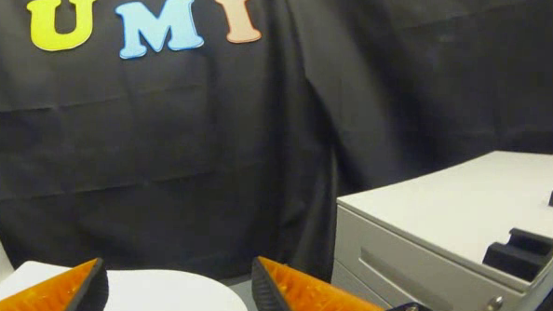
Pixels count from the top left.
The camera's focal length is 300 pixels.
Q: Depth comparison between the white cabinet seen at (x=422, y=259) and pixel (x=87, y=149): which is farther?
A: pixel (x=87, y=149)
